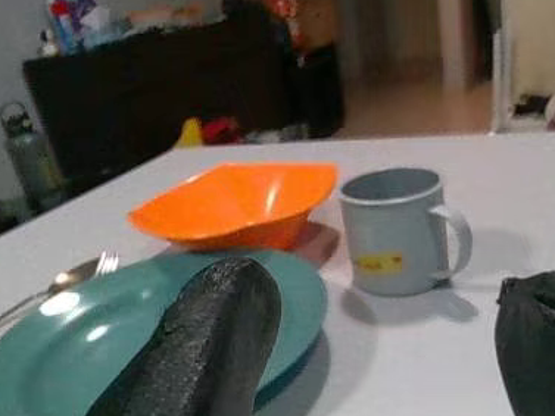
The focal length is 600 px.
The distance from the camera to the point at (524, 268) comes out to 444 mm.
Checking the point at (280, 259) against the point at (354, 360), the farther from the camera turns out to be the point at (280, 259).
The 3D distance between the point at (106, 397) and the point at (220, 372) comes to 12 mm.
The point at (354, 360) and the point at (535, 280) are 311 mm apart.
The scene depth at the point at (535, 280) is 87 mm.
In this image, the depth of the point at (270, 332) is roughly 98 mm.
